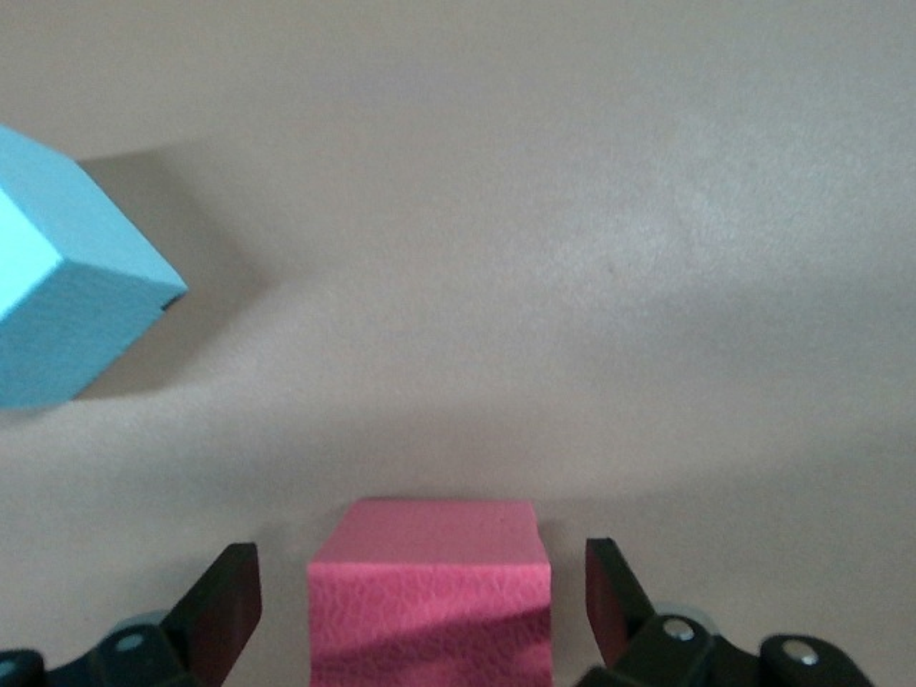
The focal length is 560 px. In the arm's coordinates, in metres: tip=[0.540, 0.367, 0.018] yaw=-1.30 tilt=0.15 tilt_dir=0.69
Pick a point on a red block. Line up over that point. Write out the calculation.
Red block: at (430, 594)
Where the gripper would land: (424, 547)
Error right in the picture ≈ 0.006 m
Error up in the picture ≈ 0.003 m
Picture right, in the arm's axes = (cos(yaw), sin(yaw)) = (cos(-1.30), sin(-1.30)) = (0.267, -0.964)
Picture up, in the arm's axes = (-sin(yaw), cos(yaw)) = (0.964, 0.267)
Move = error right × picture right + error up × picture up = 0.006 × (0.267, -0.964) + 0.003 × (0.964, 0.267) = (0.004, -0.005) m
New position = tip + move = (0.540, 0.367) + (0.004, -0.005) = (0.544, 0.362) m
Length of the move = √(0.004² + (-0.005)²) = 0.006 m
Lined up before the move (within 0.02 m)? 0.006 < 0.02, so yes
